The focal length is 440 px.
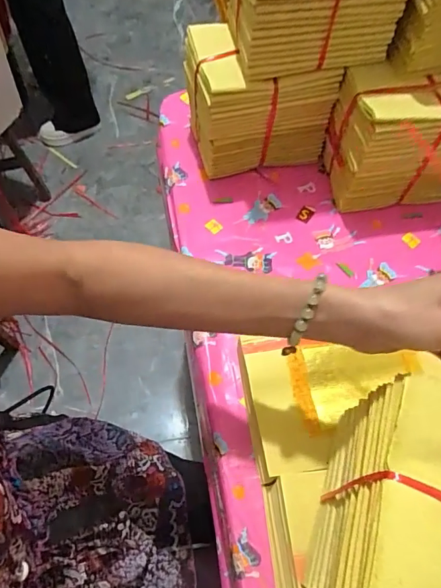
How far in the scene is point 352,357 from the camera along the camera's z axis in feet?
1.54

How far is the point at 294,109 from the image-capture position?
596 millimetres

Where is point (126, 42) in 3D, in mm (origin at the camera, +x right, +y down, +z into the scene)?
(-431, -1052, 2133)

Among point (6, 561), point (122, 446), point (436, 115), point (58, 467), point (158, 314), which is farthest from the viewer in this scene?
point (122, 446)

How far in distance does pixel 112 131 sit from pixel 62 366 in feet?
3.15

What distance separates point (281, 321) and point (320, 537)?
0.631 ft

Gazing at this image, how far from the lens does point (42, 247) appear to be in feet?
1.09

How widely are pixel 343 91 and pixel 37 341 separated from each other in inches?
42.71

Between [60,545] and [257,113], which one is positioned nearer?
[60,545]

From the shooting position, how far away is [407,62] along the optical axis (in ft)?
1.80

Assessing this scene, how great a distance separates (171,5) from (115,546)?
7.706 feet

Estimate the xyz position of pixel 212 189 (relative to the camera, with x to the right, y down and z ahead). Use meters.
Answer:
(-0.016, -0.131, 0.644)

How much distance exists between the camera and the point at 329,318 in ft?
1.07

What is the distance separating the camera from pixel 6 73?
128.1 cm

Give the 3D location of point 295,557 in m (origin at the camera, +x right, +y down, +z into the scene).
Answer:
(0.066, 0.240, 0.360)

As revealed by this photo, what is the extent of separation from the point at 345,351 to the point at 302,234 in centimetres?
19.6

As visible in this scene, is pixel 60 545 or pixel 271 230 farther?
pixel 271 230

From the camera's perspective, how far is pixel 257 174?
2.155ft

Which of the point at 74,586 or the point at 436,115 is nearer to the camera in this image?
the point at 74,586

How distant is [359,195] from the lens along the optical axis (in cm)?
61.1

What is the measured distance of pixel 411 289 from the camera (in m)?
0.32

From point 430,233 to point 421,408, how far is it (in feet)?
1.21

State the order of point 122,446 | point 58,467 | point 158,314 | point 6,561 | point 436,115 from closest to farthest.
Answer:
1. point 6,561
2. point 158,314
3. point 58,467
4. point 436,115
5. point 122,446
